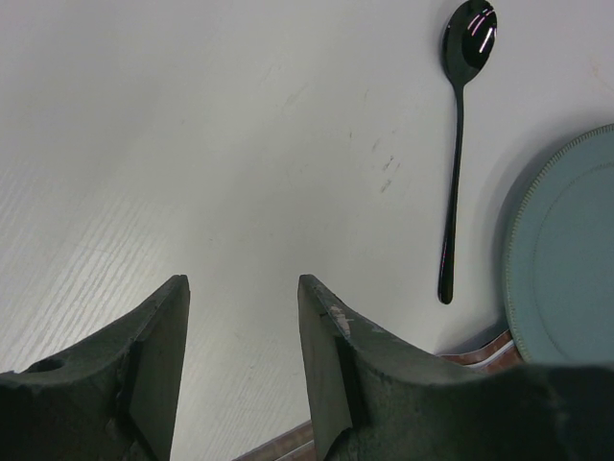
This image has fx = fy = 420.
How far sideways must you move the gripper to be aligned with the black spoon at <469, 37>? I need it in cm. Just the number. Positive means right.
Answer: 15.5
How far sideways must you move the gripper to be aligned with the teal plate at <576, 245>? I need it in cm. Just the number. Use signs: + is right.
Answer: 24.6
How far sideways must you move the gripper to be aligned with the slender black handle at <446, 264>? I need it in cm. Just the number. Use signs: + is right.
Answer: 14.3
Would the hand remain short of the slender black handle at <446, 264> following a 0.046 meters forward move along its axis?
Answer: Yes.
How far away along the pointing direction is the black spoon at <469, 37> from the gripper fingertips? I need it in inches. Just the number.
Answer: 7.8
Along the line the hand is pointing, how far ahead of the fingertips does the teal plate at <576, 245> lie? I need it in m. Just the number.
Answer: 0.103
